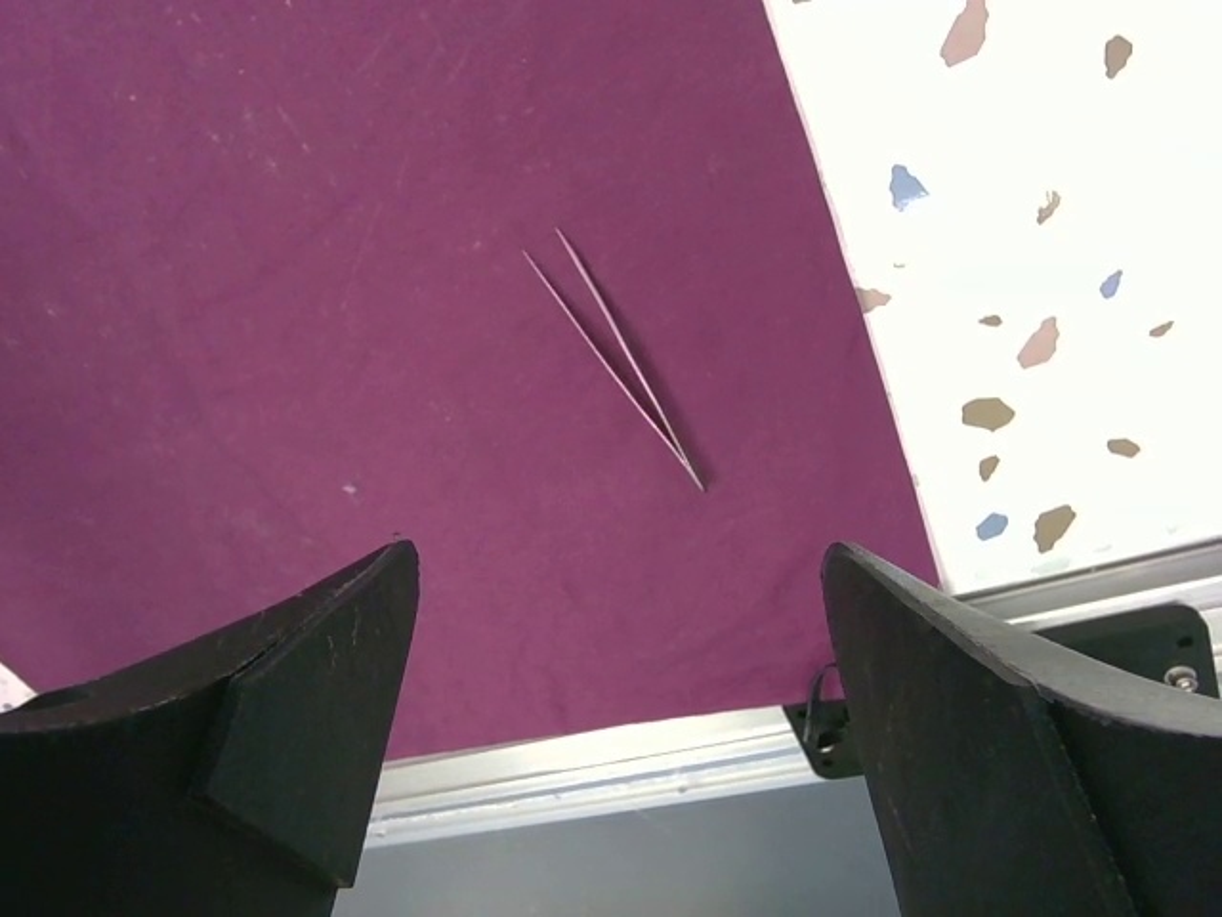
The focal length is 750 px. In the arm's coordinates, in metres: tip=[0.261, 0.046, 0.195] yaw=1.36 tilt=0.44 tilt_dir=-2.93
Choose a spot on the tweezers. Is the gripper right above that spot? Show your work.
Tweezers: at (655, 419)
Spot straight below the gripper: (707, 310)
Gap right in the picture ≈ -0.021 m
Gap up in the picture ≈ -0.051 m
Picture right, in the arm's axes = (cos(yaw), sin(yaw)) = (cos(1.36), sin(1.36)) = (0.209, 0.978)
Picture up, in the arm's axes = (-sin(yaw), cos(yaw)) = (-0.978, 0.209)
Move = gap right × picture right + gap up × picture up = -0.021 × (0.209, 0.978) + (-0.051) × (-0.978, 0.209) = (0.045, -0.031) m
New position = tip + move = (0.261, 0.046) + (0.045, -0.031) = (0.306, 0.015) m
Length of the move = √(0.045² + (-0.031)²) = 0.055 m
Lined up (within 0.02 m)? 0.055 ≥ 0.02, so no
